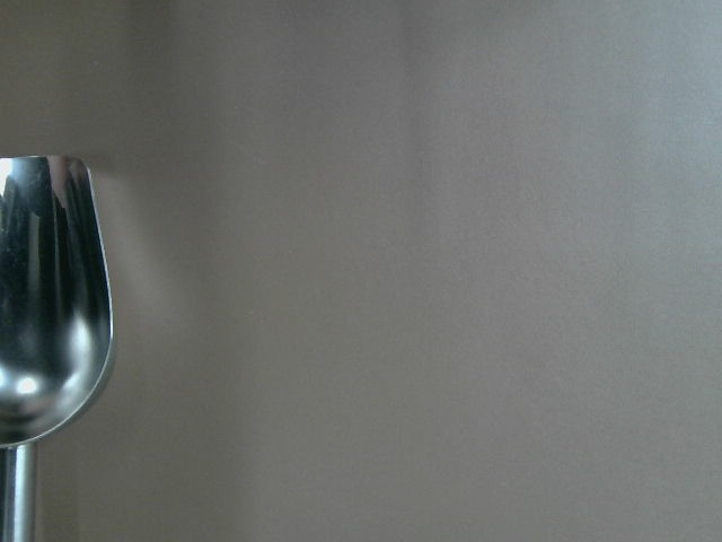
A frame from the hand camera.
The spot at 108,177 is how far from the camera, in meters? about 0.285 meters
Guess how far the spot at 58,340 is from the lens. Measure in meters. about 0.262 meters
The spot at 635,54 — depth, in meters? about 0.299 meters
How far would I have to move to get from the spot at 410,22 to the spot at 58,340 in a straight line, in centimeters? about 25.3 centimeters
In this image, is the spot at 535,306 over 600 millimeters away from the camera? no
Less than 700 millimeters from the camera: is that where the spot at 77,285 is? yes
